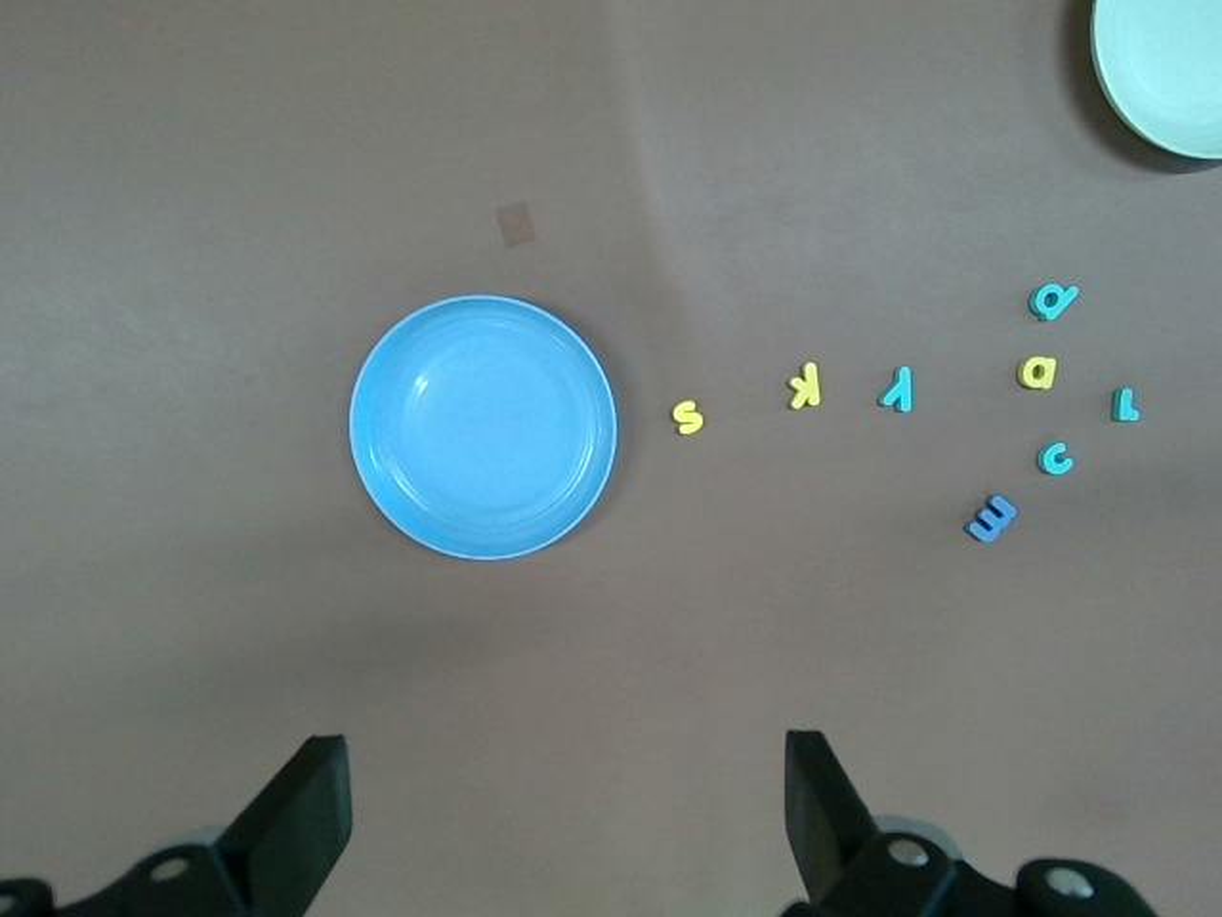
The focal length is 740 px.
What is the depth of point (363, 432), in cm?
55.1
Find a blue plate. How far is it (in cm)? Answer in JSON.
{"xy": [482, 426], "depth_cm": 57.0}
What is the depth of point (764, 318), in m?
0.568
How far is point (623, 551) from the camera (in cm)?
59.2
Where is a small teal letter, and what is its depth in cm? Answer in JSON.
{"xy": [1125, 402], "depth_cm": 58.2}
